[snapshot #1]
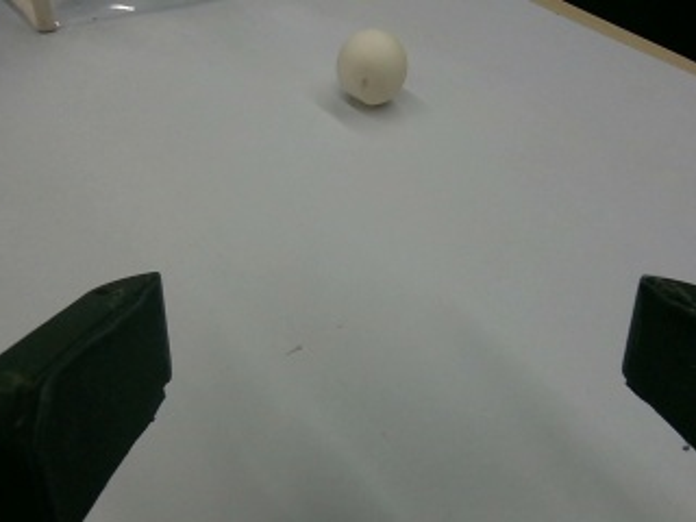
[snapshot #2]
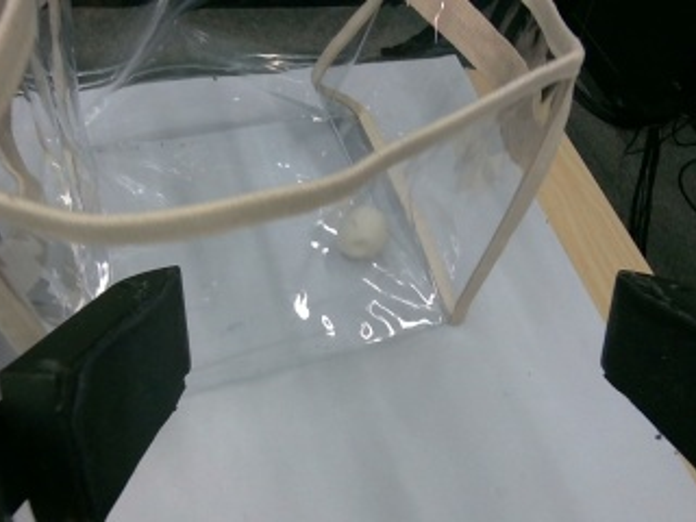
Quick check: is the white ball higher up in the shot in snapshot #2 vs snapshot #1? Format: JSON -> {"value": "no"}
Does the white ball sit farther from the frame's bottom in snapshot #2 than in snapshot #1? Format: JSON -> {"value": "no"}
